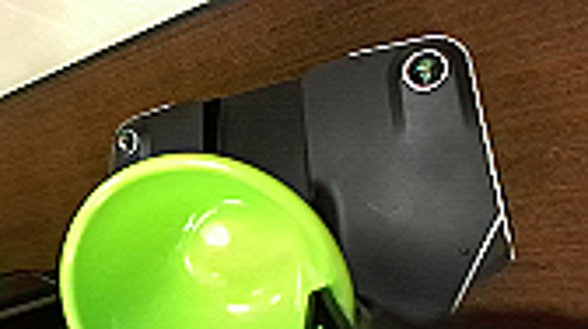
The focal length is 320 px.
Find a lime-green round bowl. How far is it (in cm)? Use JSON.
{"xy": [201, 250], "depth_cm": 16.6}
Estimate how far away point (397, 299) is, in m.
0.386
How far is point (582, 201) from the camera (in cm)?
42.8
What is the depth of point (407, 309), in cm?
38.0
